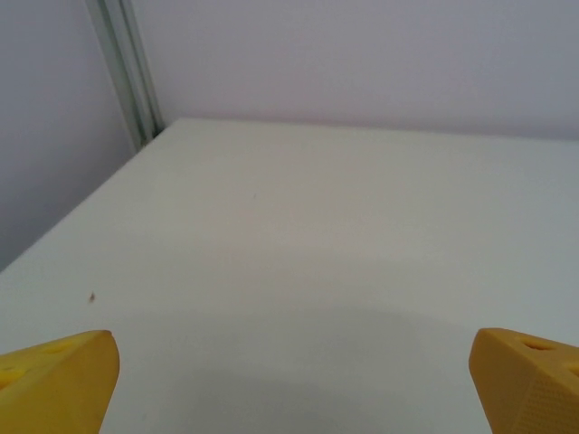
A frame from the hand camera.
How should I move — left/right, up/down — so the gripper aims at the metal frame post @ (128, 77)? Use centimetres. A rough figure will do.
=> 19 to the left, 4 up
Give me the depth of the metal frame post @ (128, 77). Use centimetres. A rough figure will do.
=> 41
